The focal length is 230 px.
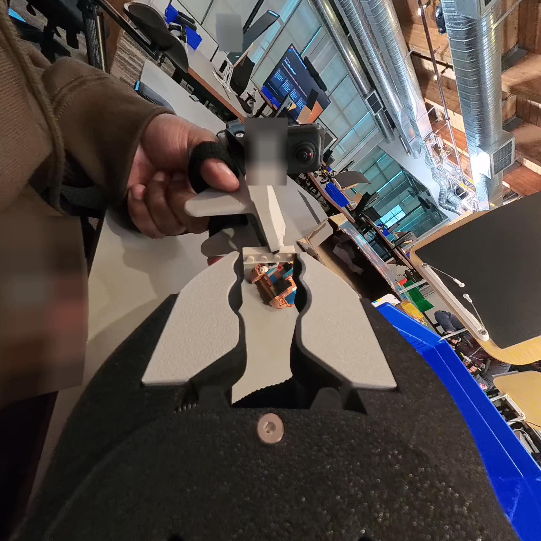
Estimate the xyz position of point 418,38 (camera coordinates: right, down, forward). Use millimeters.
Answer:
(2602, -4074, 3981)

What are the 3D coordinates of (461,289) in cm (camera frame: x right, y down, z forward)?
(46.3, 4.5, 54.9)

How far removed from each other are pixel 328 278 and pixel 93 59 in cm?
57.7

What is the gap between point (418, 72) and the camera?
4808 millimetres

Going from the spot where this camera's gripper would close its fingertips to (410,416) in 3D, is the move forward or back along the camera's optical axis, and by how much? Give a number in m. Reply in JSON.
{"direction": "back", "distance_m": 0.088}

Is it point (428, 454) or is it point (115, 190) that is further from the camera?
point (115, 190)

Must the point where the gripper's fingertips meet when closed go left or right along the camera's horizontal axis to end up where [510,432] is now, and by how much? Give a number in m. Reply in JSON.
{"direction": "right", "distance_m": 0.374}

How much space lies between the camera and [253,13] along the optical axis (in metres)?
2.50

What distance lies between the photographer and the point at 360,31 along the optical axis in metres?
4.33

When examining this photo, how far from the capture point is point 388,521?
1.52 inches

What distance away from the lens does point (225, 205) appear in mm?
147

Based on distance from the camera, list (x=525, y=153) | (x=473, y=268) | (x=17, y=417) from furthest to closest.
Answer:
(x=525, y=153)
(x=473, y=268)
(x=17, y=417)

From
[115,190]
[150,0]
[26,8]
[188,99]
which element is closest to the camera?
[115,190]

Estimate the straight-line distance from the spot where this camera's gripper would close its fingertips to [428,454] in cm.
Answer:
11.2

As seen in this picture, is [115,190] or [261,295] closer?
[115,190]

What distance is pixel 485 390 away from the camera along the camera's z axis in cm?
166.6

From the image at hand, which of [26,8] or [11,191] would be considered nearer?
[11,191]

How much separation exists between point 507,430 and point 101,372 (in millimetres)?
556

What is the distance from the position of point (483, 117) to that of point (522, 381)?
341.6 cm

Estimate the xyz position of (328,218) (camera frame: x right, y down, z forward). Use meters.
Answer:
(0.137, -0.124, 0.541)

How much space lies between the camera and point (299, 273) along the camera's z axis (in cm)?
11.3

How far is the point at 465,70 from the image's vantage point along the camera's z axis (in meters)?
2.57

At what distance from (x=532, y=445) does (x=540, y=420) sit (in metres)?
0.49

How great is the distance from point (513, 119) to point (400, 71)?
2118 mm

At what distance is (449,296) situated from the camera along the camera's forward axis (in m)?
0.55

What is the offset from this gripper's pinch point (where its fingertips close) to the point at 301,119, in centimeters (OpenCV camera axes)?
(48.9, -236.8, 341.7)

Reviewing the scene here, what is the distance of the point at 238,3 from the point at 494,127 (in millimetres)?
5703
